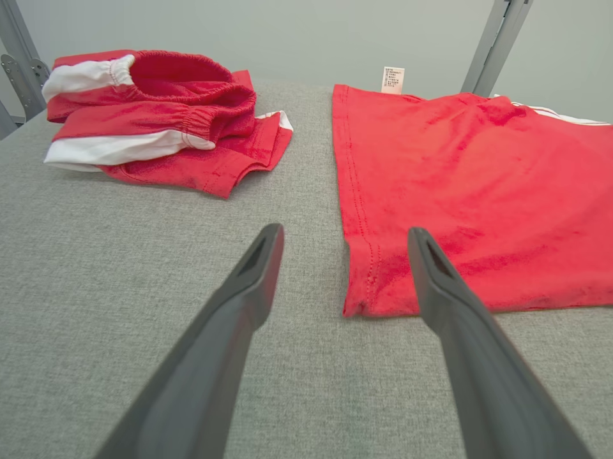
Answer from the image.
Query: Longest visible extent of the garment at (152,107)? Use a full sentence.
Result: Judging from the image, the garment at (152,107) is about 0.198 metres long.
